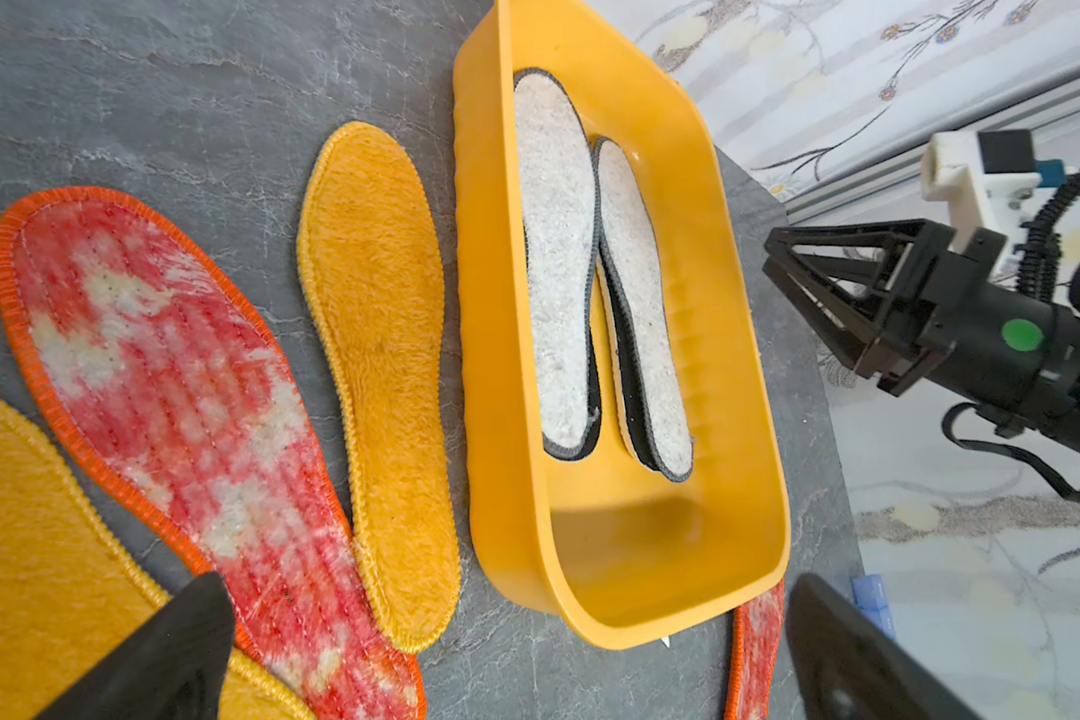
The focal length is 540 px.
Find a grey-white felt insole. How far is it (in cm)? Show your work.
Location: (552, 141)
Endpoints: (549, 77), (578, 454)
Span in the image = √((578 - 549)² + (454 - 77)²) = 378 px
True span ≈ 24.8 cm
Depth = focal length · true span / span in the image = 540 · 24.8 / 378 = 35.4 cm
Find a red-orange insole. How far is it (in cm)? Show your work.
Location: (149, 353)
Endpoints: (21, 201), (424, 715)
Span in the image = √((424 - 21)² + (715 - 201)²) = 653 px
True span ≈ 23.5 cm
Depth = focal length · true span / span in the image = 540 · 23.5 / 653 = 19.4 cm
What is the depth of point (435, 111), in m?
0.337
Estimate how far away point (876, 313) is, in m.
0.279
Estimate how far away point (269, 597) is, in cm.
19.6
